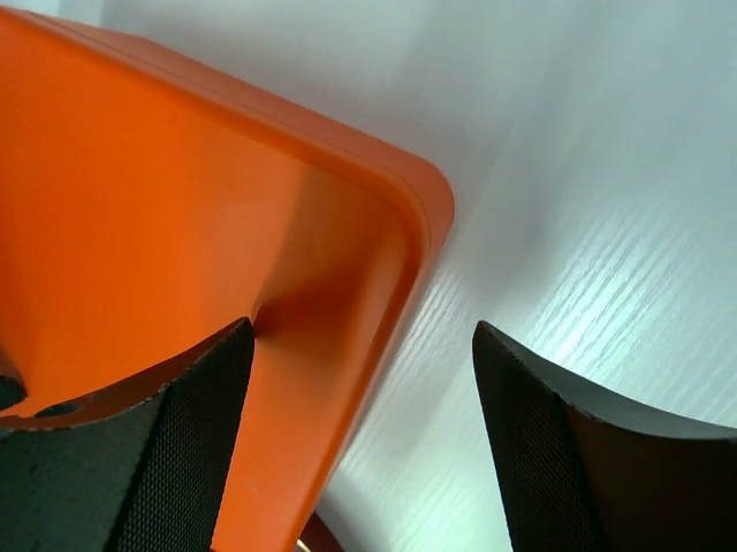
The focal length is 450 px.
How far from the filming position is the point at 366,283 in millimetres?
126

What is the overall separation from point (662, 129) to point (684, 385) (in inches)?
3.90

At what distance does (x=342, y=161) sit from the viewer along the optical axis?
0.401ft

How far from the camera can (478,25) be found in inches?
6.30

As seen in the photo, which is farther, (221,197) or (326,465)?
(326,465)

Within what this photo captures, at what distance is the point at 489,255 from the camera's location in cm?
18.4

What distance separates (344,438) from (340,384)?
2.7 centimetres

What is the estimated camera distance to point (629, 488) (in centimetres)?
6.0

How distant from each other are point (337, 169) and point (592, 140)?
0.099 meters

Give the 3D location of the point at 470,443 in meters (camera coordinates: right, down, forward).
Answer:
(0.048, 0.080, 0.214)

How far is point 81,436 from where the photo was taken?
0.060 meters

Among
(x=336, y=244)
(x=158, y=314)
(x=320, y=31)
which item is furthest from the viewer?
(x=320, y=31)

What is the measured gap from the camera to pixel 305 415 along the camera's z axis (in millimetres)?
150

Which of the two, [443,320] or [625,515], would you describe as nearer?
[625,515]

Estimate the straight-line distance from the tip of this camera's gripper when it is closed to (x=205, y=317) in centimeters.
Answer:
5.3

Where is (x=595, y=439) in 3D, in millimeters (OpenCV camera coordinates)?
(35, 26, 69)

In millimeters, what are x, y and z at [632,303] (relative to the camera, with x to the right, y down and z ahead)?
(101, 11, 172)

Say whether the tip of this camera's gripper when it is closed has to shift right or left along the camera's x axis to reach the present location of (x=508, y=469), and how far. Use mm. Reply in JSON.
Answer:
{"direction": "right", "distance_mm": 37}

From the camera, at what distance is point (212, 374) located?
10.9 centimetres

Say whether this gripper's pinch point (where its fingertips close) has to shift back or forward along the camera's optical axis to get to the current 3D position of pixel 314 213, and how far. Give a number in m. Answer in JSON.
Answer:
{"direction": "back", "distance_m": 0.024}

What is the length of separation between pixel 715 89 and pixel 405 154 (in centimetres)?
10.2

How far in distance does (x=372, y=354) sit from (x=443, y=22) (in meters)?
0.122

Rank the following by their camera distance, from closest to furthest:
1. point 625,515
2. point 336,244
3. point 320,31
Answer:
1. point 625,515
2. point 336,244
3. point 320,31

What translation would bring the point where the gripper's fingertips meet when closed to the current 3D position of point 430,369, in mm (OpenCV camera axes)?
(30, 26, 59)

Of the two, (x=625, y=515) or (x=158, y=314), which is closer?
(x=625, y=515)

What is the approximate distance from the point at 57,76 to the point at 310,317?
0.108 m

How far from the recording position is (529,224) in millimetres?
175
